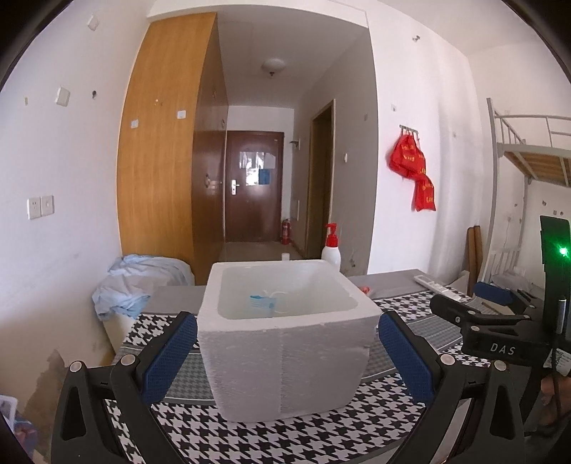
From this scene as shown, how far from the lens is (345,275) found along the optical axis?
6.370ft

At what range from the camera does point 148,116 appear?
1058 millimetres

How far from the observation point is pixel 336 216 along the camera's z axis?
6.954 feet

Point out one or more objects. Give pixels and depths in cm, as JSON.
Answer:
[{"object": "foam box", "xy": [286, 335], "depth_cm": 17.6}]

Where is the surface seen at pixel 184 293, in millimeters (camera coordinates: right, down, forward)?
(-275, 121, 538)

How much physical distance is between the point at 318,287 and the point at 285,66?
2.76 m

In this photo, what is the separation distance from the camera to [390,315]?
9.7cm

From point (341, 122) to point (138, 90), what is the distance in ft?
5.91

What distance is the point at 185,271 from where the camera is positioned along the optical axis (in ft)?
4.30

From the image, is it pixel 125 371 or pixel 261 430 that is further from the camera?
pixel 261 430

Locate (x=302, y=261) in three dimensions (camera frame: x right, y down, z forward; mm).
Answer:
(23, 20, 339)

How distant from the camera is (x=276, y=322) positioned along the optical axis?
0.18 metres

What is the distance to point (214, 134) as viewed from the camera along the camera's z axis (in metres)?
2.07

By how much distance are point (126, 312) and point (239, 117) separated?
362.3 cm

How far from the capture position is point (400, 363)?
78 mm

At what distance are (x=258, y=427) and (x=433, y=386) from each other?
0.25 meters

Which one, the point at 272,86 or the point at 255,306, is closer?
the point at 255,306

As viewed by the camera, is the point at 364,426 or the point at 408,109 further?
the point at 408,109
